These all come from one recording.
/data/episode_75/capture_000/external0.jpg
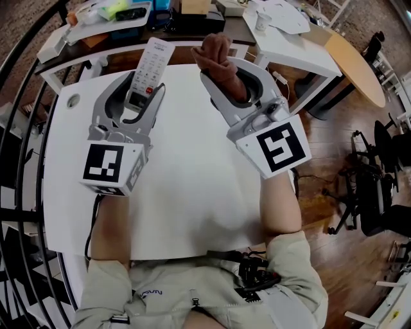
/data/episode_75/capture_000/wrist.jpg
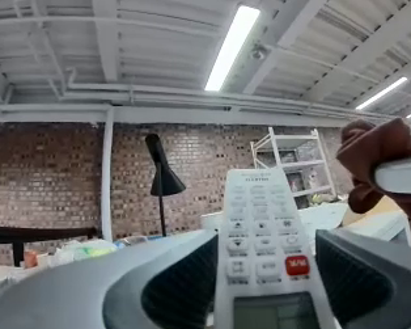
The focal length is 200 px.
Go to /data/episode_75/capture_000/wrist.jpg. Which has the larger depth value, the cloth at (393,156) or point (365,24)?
Of the cloth at (393,156) and point (365,24), the more remote from the camera is point (365,24).
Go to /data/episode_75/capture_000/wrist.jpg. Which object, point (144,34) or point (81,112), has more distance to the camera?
From the camera's viewpoint, the farther of point (144,34) and point (81,112) is point (81,112).
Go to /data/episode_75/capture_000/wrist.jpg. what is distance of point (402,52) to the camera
Judging by eye, point (402,52) is 2.09 m from the camera.
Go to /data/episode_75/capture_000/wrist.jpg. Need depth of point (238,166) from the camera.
From the lens, point (238,166) is about 3.01 m away.
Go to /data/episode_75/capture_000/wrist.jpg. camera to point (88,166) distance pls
Point (88,166) is at a depth of 2.56 m.
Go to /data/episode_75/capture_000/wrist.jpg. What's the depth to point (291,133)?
In camera coordinates, point (291,133) has a depth of 3.50 m.
